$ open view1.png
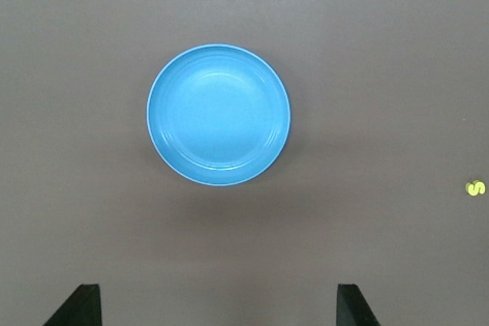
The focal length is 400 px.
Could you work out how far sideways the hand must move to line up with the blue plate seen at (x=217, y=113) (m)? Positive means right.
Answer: -0.029
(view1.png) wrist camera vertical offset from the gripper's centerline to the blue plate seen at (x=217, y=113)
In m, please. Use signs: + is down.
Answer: -0.066
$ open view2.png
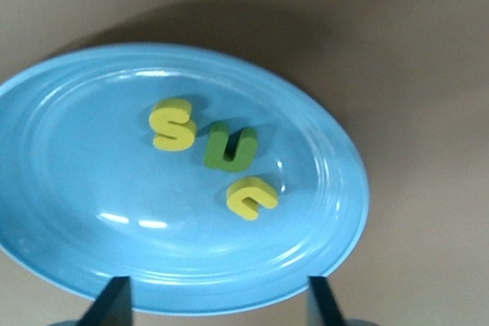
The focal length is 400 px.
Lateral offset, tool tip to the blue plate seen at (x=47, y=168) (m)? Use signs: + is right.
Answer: -0.087
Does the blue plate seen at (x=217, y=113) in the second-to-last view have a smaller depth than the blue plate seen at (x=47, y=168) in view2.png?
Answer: no
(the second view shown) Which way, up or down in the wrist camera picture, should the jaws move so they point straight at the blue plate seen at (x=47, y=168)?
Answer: up
